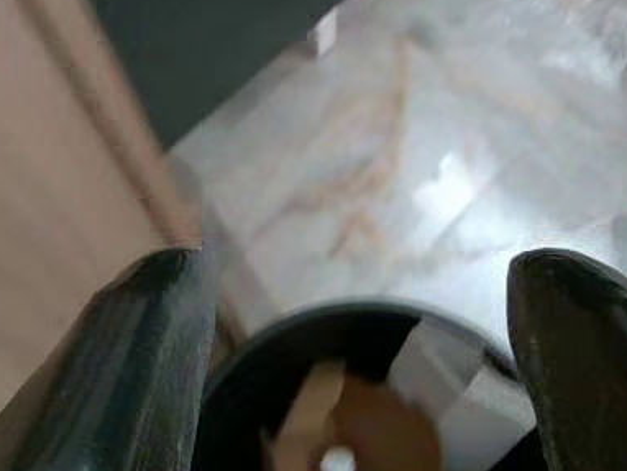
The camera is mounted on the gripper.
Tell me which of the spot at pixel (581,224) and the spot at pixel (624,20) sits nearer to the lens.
spot at pixel (581,224)
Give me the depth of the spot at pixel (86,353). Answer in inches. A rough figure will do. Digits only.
3
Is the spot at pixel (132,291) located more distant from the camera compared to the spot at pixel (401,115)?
No.
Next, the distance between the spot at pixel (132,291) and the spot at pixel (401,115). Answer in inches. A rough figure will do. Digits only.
35
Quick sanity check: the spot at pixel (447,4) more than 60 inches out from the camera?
No.
